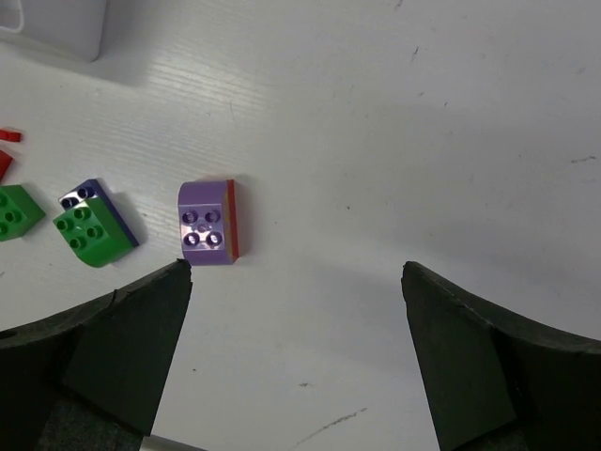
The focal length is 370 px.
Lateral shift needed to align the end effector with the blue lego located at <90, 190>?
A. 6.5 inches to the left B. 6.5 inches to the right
A
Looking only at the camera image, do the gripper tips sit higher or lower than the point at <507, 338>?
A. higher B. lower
A
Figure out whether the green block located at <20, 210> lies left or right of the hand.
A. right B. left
B
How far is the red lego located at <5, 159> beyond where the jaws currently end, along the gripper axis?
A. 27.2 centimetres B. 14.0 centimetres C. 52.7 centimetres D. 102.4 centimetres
B
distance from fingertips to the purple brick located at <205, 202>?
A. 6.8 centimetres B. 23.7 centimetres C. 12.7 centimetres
C
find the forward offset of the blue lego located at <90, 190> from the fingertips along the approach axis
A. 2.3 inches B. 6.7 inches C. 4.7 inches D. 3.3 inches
C
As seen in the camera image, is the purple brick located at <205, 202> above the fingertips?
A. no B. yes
B
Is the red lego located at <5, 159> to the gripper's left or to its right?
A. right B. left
B
